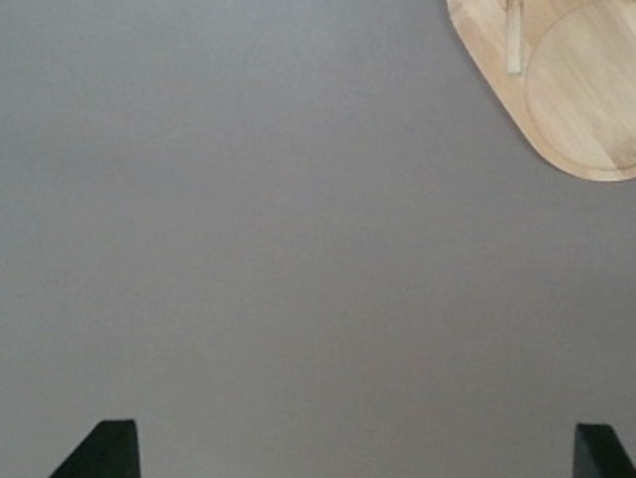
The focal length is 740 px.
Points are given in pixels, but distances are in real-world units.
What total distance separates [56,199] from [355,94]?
26.0cm

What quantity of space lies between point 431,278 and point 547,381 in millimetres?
120

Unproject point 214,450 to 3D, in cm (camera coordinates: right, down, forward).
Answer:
(-8.4, 17.4, 63.7)

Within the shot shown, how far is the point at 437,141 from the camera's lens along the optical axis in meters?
0.543

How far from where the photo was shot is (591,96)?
50.2 cm

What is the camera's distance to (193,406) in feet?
2.075

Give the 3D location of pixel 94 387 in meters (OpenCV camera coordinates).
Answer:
(-0.184, 0.123, 0.649)

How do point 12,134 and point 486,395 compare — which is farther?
point 12,134

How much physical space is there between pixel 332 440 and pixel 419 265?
16.3 centimetres

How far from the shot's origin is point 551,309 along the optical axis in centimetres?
54.9

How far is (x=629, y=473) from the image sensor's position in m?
0.127

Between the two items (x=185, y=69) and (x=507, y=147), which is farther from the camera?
(x=185, y=69)

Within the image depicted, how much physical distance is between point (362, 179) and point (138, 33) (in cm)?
20.7

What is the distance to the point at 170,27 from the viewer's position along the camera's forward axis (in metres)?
0.571

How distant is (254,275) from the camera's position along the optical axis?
59.7 cm

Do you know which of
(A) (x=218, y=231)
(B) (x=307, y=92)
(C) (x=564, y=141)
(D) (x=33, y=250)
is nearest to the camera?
(C) (x=564, y=141)

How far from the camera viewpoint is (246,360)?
2.012ft

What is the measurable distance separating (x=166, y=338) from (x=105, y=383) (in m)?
0.070

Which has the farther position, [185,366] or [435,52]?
[185,366]

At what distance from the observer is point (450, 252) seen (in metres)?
0.557

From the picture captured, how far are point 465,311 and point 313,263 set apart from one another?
124 millimetres

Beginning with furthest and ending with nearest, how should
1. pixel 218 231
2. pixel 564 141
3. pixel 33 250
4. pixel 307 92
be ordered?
pixel 33 250 → pixel 218 231 → pixel 307 92 → pixel 564 141

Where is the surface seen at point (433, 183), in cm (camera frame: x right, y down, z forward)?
(8.7, -4.2, 55.0)
